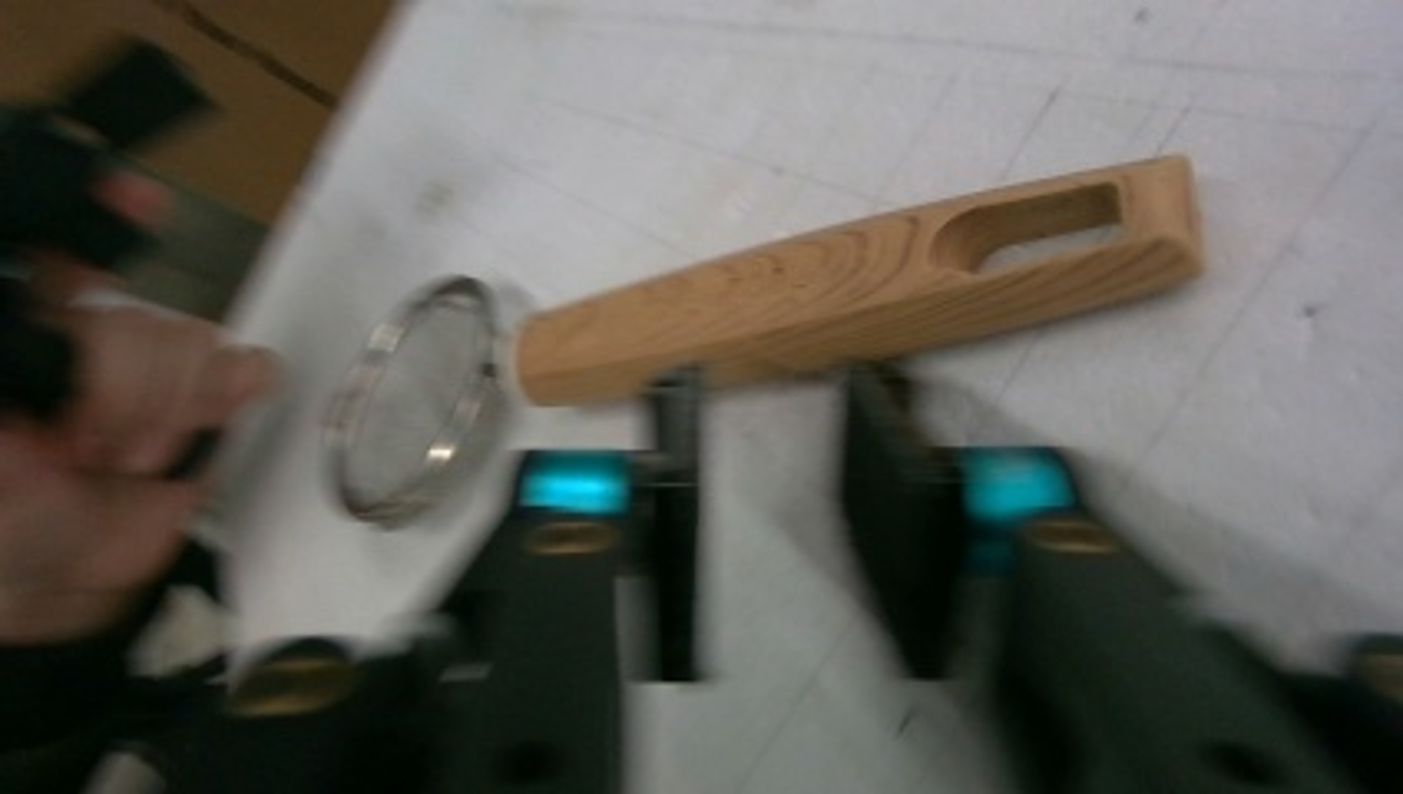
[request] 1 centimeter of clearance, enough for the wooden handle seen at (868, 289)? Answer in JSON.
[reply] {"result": false}
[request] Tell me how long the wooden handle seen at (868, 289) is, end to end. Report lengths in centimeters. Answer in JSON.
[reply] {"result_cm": 11.6}
